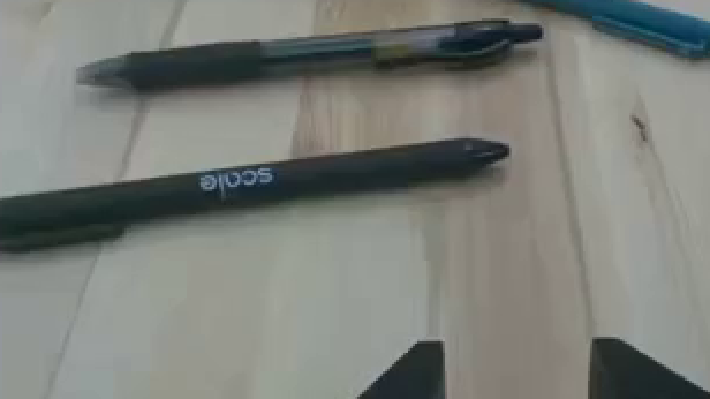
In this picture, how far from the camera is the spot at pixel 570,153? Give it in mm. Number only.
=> 210
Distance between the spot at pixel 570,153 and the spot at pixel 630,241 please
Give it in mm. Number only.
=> 34
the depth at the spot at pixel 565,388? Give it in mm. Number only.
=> 163
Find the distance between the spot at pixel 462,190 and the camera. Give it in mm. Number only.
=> 203
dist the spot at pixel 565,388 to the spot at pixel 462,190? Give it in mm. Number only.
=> 63
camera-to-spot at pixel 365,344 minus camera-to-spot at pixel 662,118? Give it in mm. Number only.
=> -45
